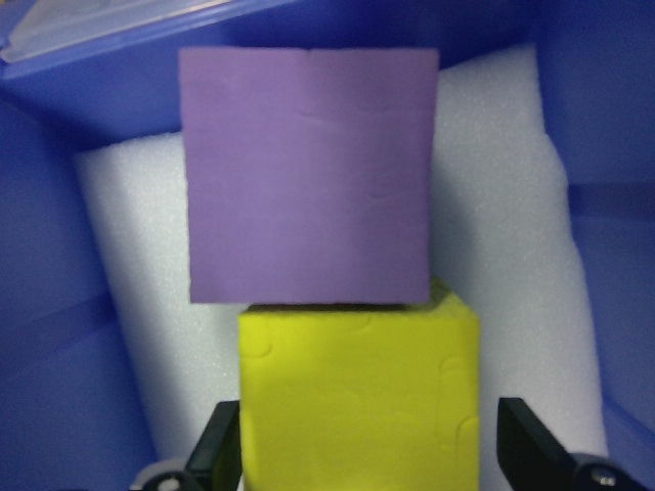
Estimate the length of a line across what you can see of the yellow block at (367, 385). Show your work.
Actual size ≈ 5.9 cm
Edge pixels: (241, 385), (478, 385)
Size in the image = 478 - 241 = 237 px
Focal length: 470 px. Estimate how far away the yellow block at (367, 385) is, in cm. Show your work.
Depth = focal length · actual size / size in the image = 470 · 5.9 / 237 = 11.7 cm
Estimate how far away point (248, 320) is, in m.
0.117
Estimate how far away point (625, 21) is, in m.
0.123
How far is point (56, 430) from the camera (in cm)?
13.8
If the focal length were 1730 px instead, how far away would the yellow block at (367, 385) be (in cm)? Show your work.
Depth = focal length · actual size / size in the image = 1730 · 5.9 / 237 = 43.1 cm
